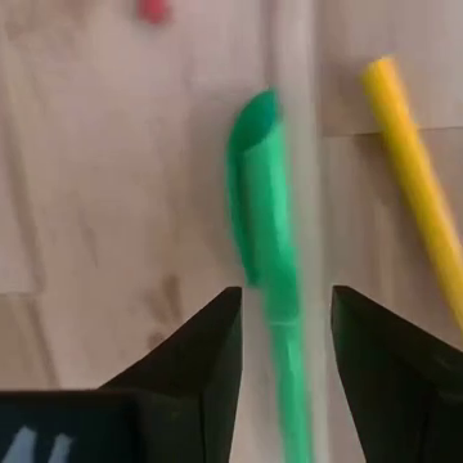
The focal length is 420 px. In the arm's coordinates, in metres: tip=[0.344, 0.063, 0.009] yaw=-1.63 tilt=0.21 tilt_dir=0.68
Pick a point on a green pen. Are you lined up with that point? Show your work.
Green pen: at (268, 220)
Spot straight below the gripper: (294, 288)
Offset right in the image ≈ -0.007 m
Offset up in the image ≈ 0.020 m
Image right, in the arm's axes = (cos(yaw), sin(yaw)) = (cos(-1.63), sin(-1.63)) = (-0.059, -0.998)
Image up, in the arm's axes = (-sin(yaw), cos(yaw)) = (0.998, -0.059)
Move = offset right × image right + offset up × image up = -0.007 × (-0.059, -0.998) + 0.020 × (0.998, -0.059) = (0.020, 0.006) m
Target = tip + move = (0.344, 0.063) + (0.020, 0.006) = (0.364, 0.069) m
Length of the move = √(0.020² + 0.006²) = 0.021 m
Lined up (within 0.02 m)? 0.021 ≥ 0.02, so no
